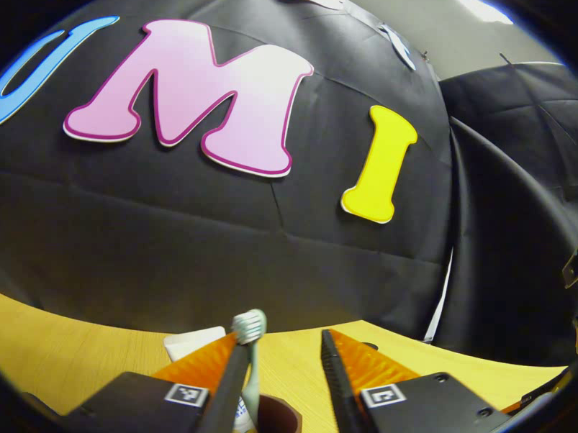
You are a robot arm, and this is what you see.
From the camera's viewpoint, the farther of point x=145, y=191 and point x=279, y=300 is point x=279, y=300.
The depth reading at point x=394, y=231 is 53.6 cm.
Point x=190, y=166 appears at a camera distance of 30.5 cm.
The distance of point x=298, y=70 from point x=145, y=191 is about 37.8 cm.
